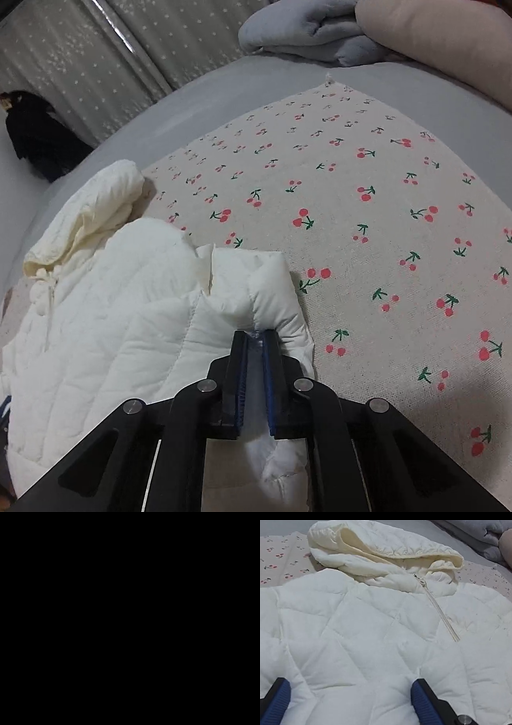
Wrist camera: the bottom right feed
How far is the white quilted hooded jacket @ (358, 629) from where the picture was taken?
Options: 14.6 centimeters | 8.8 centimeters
14.6 centimeters
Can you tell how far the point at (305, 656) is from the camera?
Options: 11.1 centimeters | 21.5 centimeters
11.1 centimeters
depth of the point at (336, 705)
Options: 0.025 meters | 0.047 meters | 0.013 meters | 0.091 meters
0.091 meters
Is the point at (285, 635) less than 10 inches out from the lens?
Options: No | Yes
Yes
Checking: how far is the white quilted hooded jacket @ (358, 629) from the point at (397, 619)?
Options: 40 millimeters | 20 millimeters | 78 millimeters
40 millimeters
